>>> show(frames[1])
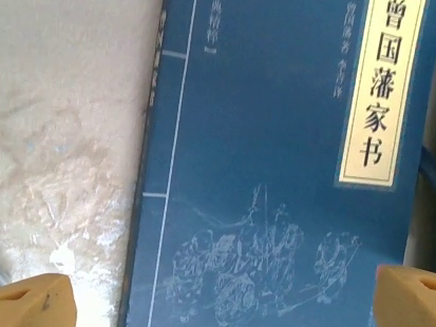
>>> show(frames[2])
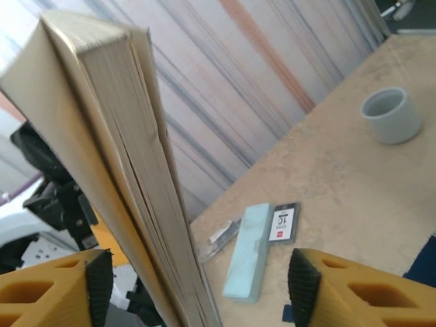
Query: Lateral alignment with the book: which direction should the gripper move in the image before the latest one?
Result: Right
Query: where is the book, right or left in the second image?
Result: Left
